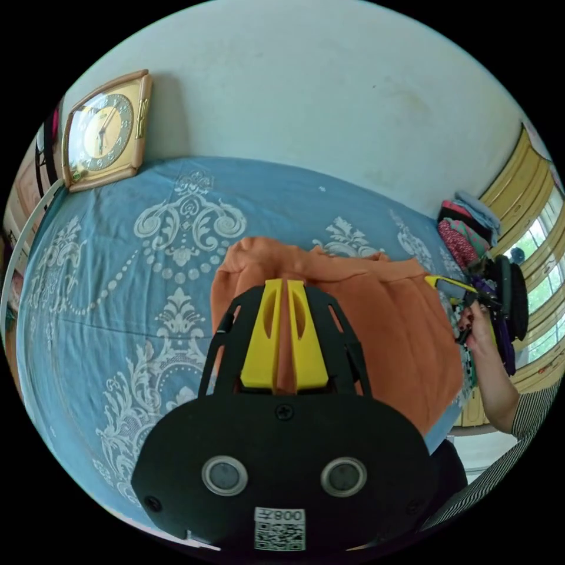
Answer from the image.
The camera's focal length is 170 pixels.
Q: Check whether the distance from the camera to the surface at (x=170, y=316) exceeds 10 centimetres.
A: Yes.
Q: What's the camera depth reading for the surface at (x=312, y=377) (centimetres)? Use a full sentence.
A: The surface at (x=312, y=377) lies at roughly 6.4 centimetres from the camera.
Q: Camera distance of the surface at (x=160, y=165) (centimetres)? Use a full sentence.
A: The camera is separated from the surface at (x=160, y=165) by 35.4 centimetres.
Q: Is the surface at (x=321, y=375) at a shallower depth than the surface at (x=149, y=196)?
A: Yes.
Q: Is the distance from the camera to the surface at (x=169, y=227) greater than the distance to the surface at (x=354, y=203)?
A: No.
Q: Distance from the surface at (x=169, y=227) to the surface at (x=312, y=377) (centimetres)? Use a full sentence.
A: As the crow flies, the surface at (x=312, y=377) to the surface at (x=169, y=227) is 36.9 centimetres.
